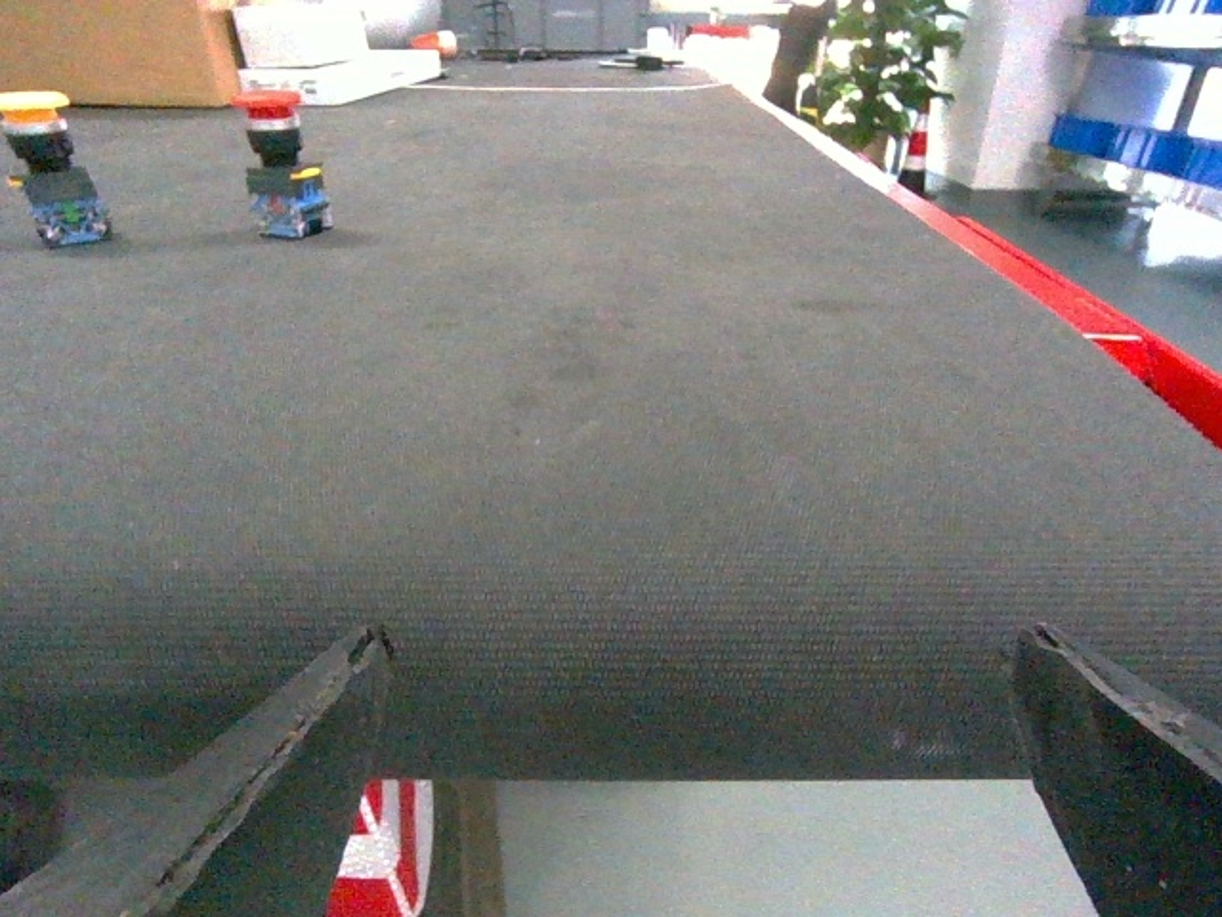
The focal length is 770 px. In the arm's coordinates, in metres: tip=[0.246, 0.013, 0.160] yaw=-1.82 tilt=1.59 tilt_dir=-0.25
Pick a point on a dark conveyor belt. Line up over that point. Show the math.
Dark conveyor belt: at (697, 472)
Where the gripper would land: (674, 892)
Gap right in the picture ~ 0.013 m
Gap up in the picture ~ 0.135 m
Picture right, in the arm's axes = (cos(yaw), sin(yaw)) = (cos(-1.82), sin(-1.82)) = (-0.247, -0.969)
Picture up, in the arm's axes = (-sin(yaw), cos(yaw)) = (0.969, -0.247)
Move = gap right * picture right + gap up * picture up = 0.013 * (-0.247, -0.969) + 0.135 * (0.969, -0.247) = (0.128, -0.046) m
New position = tip + move = (0.246, 0.013) + (0.128, -0.046) = (0.374, -0.033) m
Length of the move = sqrt(0.128**2 + (-0.046)**2) = 0.136 m
Lined up before moving (within 0.02 m)? 0.136 >= 0.02, so no
